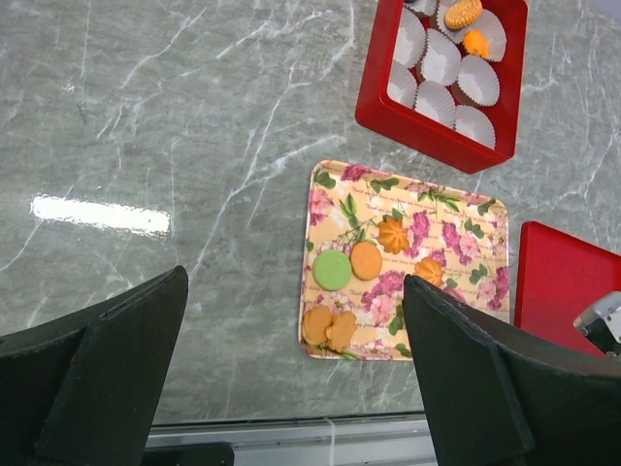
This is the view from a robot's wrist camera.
In a 1x2 grid whose cells are indexed by increasing x, which cell contains the floral tray at pixel x=466, y=262, column 1 or column 0? -> column 1
Using clock directions with 12 straight ahead, is the floral tray at pixel x=466, y=262 nearer 9 o'clock or 3 o'clock for someone in front of the camera facing it? -> 9 o'clock
